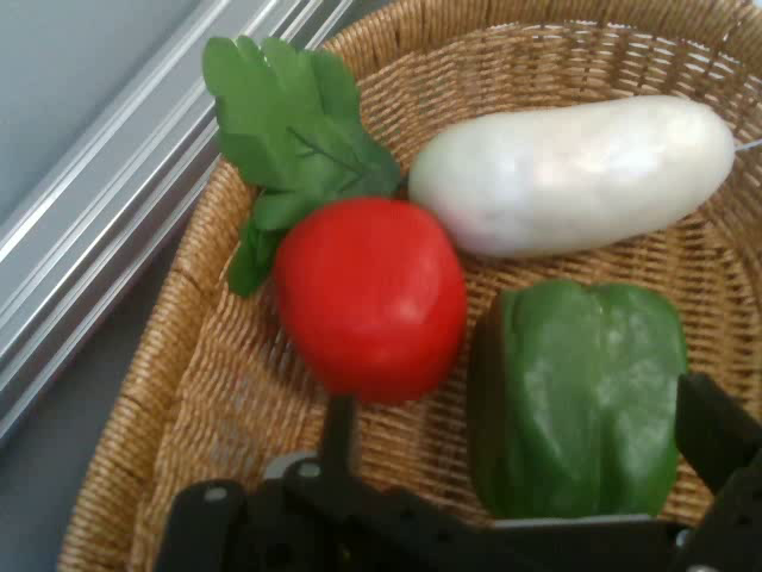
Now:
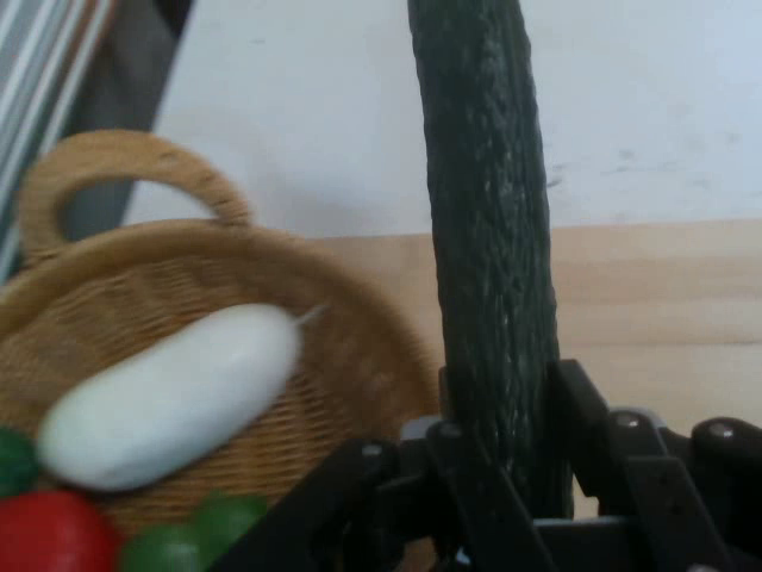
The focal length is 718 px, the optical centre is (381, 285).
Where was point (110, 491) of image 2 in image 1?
[473, 242]
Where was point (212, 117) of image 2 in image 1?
out of view
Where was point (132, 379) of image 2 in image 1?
[554, 125]
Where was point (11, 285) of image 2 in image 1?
out of view
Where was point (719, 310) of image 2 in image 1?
out of view
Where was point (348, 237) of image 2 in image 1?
out of view
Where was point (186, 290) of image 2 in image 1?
[597, 75]
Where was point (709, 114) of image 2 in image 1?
out of view
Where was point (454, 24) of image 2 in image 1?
out of view
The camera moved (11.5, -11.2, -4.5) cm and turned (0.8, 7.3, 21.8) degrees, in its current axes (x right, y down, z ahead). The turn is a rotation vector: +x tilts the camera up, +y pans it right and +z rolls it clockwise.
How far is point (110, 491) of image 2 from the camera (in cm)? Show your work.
Match in image 1: (473, 242)
Lens distortion: small
With the camera's turn undone = (473, 242) rotated by (-0.8, -7.3, -21.8) degrees = (363, 238)
Parallax in x = 363 - 110 = 253 px
Pixels from centre = 363 - 381 = -18 px
Depth = (focal length * move right - pixels from centre * move ahead) / parallax = (718 * 11.5 - (-18) * (-4.5)) / 253 = (8257 - 81) / 253 = 8176 / 253 = 32.3 cm
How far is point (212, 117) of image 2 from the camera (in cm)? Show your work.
Match in image 1: out of view, so can't triangulate
Estimated depth ~ 46.3 cm
